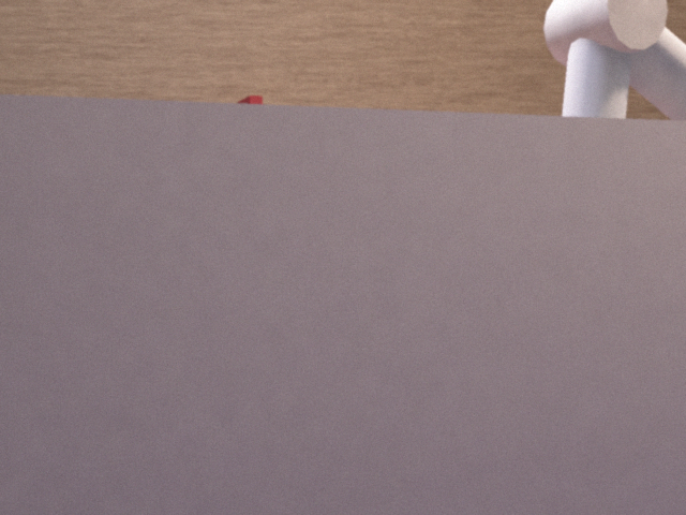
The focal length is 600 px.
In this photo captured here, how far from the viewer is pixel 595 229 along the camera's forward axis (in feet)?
1.917

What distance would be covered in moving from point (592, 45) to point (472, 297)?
424 millimetres

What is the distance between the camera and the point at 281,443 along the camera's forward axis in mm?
455

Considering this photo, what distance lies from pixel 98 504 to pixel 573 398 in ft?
1.430

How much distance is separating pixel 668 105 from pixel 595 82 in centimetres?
12.3

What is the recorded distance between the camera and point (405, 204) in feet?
1.595

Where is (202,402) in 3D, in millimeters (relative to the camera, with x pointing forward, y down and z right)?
(425, 103, -100)

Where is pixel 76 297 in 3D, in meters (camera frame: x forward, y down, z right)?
(0.382, 0.026, -0.171)

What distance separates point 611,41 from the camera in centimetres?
73.2

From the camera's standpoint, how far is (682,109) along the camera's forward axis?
2.594 ft

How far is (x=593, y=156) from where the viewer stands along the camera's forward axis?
1.886ft

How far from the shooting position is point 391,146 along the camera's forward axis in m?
0.476

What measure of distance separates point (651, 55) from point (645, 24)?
41 mm

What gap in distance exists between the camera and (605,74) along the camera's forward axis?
29.42 inches

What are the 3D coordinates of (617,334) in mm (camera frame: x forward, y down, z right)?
(611, 78, 278)

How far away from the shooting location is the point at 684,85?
0.769 metres

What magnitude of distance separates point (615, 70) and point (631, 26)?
0.170ft

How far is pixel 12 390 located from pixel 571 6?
29.54 inches
